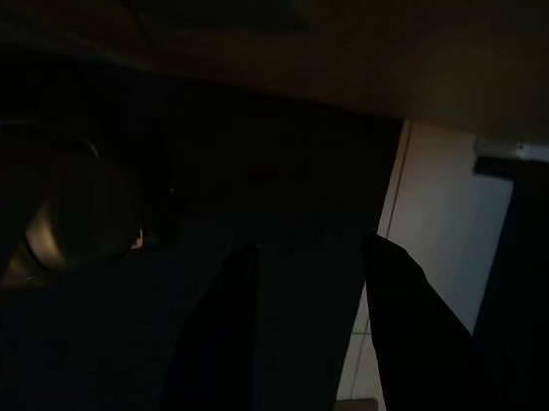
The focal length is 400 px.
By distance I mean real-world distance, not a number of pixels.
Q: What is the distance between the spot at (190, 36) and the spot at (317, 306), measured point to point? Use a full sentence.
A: Going straight from the spot at (190, 36) to the spot at (317, 306) covers 58.4 centimetres.
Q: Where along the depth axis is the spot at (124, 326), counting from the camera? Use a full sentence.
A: From where the picture was taken, the spot at (124, 326) is about 66.6 centimetres away.
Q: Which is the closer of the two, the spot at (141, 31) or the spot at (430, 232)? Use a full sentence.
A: For the spot at (141, 31) versus the spot at (430, 232), closer to the camera is the spot at (141, 31).
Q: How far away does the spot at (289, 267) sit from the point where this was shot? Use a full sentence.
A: From where the picture was taken, the spot at (289, 267) is about 70.1 centimetres away.
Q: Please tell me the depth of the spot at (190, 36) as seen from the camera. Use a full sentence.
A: As far as I can tell, the spot at (190, 36) is 24.3 centimetres from the camera.
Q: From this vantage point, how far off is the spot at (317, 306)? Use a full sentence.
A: The depth of the spot at (317, 306) is 73.5 centimetres.
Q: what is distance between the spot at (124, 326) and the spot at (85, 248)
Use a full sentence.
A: The distance from the spot at (124, 326) to the spot at (85, 248) is 44.4 centimetres.
